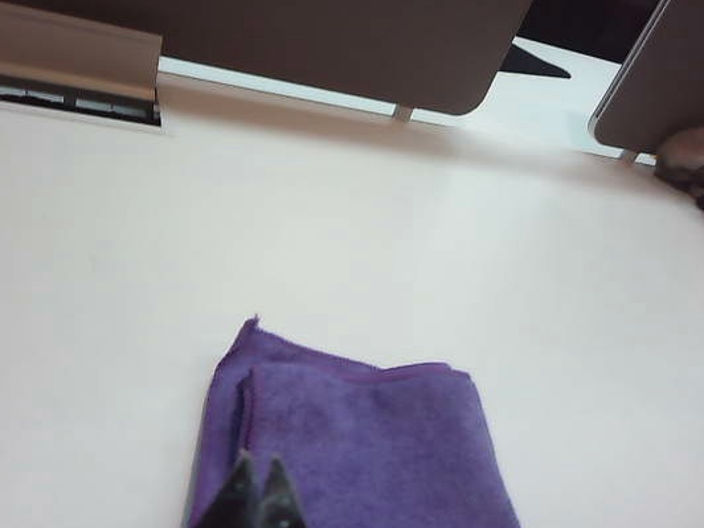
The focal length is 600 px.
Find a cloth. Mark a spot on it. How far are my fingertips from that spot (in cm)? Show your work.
Where the fingertips would meet: pixel (259, 482), depth: about 9.5 cm
Cloth: pixel (360, 453), depth: about 30.8 cm
Forward = object depth - fingertip depth = 30.8 - 9.5 = 21.3 cm
Right of the fingertips: about 3.1 cm
Down from the fingertips: about 7.1 cm
Distance = sqrt(forward^2 + right^2 + down^2) = sqrt(21.3^2 + 3.1^2 + 7.1^2) = 22.7 cm
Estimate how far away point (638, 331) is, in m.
0.516
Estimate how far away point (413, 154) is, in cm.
69.7
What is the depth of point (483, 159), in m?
0.750
